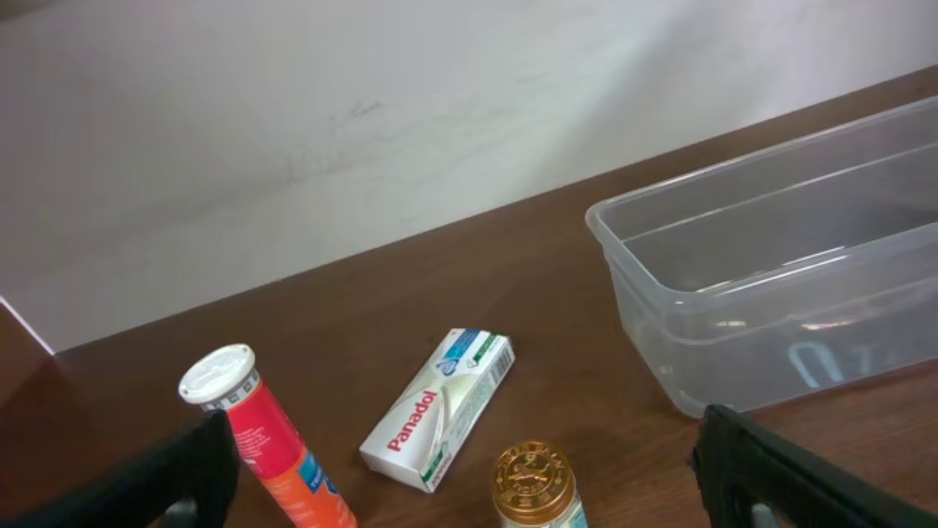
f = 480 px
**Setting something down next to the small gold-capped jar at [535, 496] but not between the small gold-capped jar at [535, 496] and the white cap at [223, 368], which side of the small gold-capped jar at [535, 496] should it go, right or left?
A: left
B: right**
B

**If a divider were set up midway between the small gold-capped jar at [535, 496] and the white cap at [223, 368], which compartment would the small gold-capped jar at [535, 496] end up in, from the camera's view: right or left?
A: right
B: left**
A

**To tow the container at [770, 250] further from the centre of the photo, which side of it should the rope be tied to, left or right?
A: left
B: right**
B

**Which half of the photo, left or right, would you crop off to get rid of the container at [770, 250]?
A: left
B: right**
B

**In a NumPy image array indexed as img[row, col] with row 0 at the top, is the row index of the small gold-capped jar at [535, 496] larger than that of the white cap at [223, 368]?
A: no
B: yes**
B

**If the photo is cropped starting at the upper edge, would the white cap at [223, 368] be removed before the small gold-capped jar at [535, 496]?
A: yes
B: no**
A

